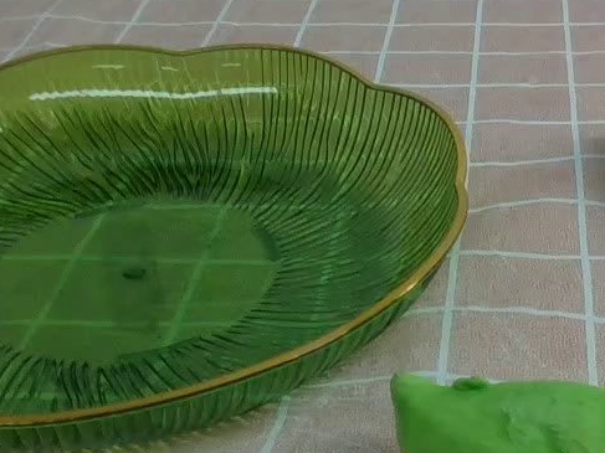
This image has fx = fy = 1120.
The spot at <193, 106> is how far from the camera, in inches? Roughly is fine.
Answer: 20 inches
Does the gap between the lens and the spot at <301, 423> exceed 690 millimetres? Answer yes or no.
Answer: no
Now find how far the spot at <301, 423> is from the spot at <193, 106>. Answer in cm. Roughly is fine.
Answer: 19 centimetres
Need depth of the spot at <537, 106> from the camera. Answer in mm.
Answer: 532 millimetres
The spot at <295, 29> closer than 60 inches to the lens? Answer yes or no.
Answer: yes
